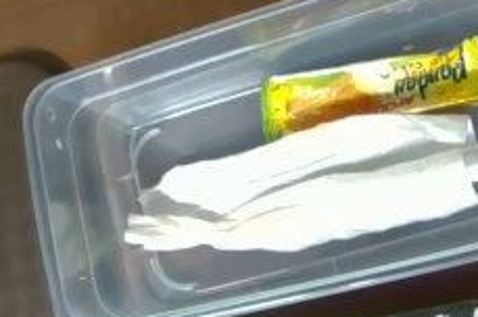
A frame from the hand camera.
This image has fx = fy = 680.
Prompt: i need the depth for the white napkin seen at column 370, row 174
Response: That's 35.8 centimeters.

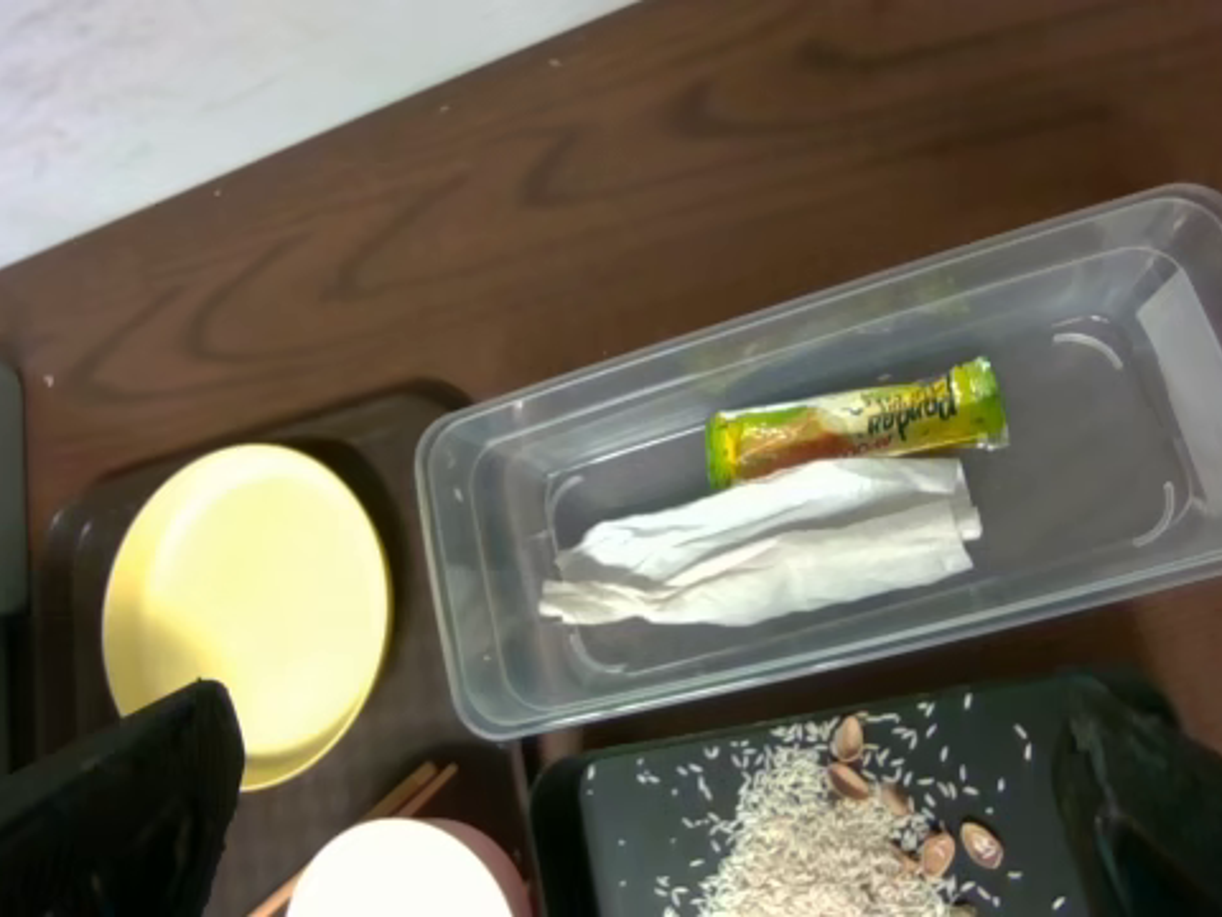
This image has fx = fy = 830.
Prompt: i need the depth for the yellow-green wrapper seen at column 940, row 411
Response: That's 36.4 centimeters.

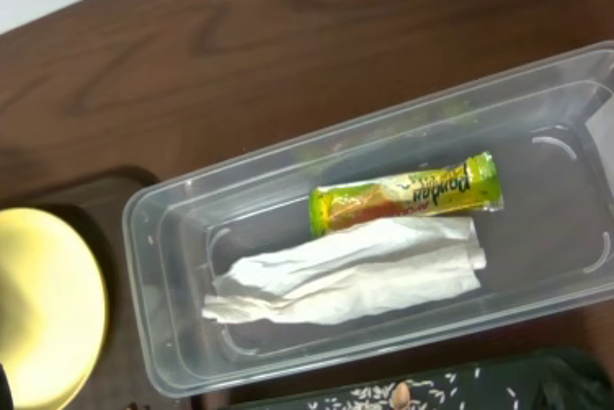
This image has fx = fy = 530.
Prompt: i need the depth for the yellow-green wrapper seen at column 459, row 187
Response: That's 36.3 centimeters.

